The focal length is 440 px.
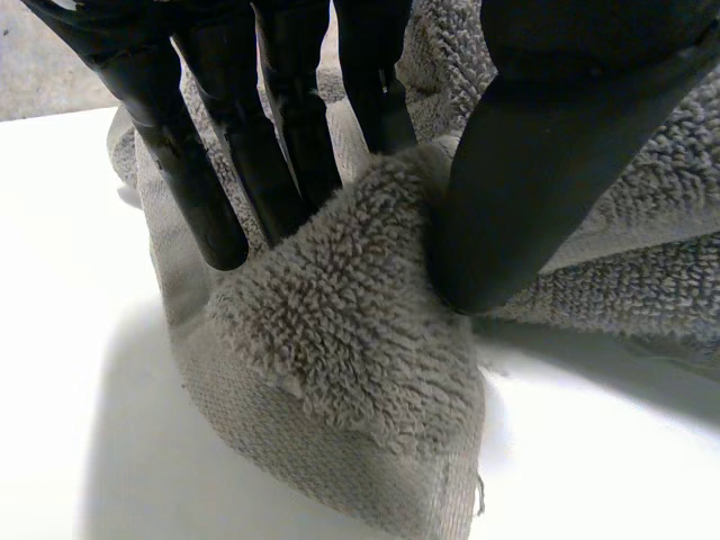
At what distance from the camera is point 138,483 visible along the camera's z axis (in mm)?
271

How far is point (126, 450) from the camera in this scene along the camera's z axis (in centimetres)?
28.2

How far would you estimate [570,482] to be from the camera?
26.4cm

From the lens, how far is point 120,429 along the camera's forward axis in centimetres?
29.0

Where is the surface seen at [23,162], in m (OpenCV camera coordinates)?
(-0.365, -0.120, 0.473)

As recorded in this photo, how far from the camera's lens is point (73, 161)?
468mm

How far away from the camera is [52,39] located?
0.567 metres

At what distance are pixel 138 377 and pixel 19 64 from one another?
19.95 inches

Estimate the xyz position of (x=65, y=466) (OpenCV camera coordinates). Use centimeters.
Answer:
(-18.7, 12.2, 27.8)

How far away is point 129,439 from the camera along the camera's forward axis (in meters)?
0.286

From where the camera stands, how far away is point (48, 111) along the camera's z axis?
0.595 metres

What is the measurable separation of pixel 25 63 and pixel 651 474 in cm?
78.0
